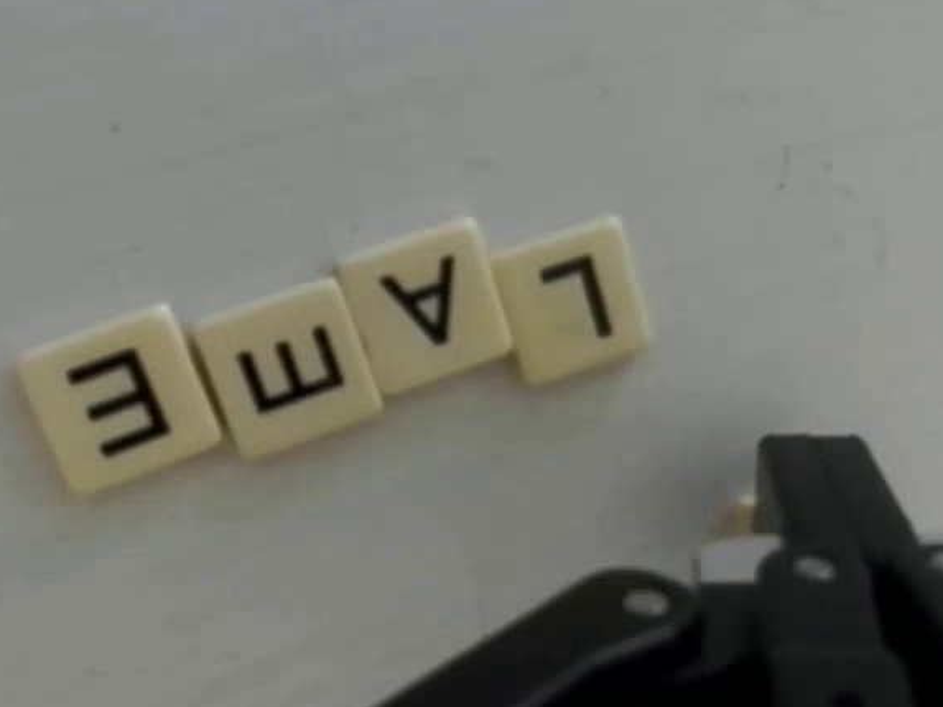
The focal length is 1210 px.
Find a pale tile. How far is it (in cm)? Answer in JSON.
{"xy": [292, 380], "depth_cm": 15.2}
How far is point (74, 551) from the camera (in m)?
0.149
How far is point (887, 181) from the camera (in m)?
0.179
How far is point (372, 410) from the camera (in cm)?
15.5
